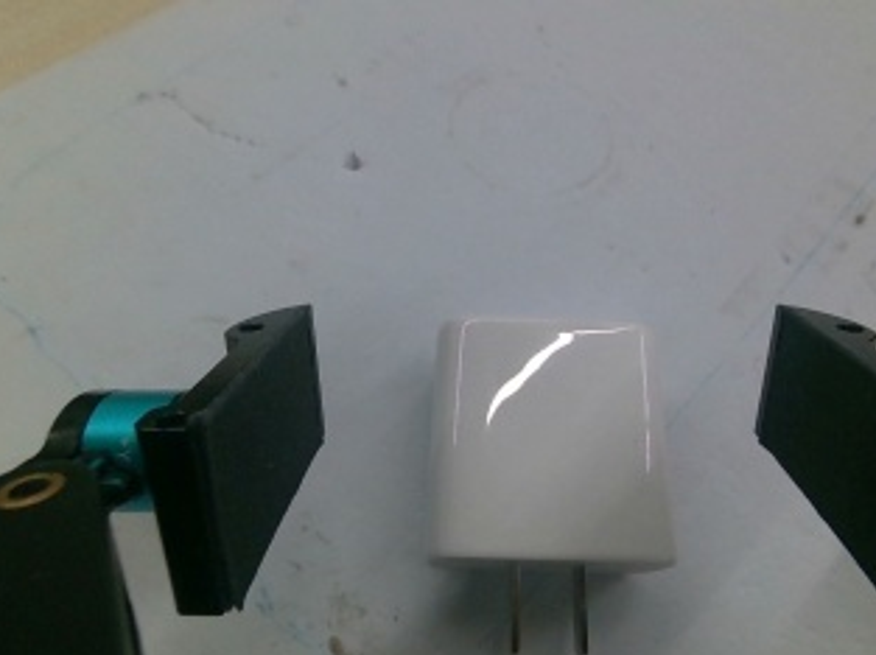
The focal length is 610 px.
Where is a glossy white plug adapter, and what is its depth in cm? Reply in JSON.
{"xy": [547, 457], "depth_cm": 11.7}
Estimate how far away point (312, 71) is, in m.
0.19
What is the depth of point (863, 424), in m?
0.08
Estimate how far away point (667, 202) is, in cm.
17.4
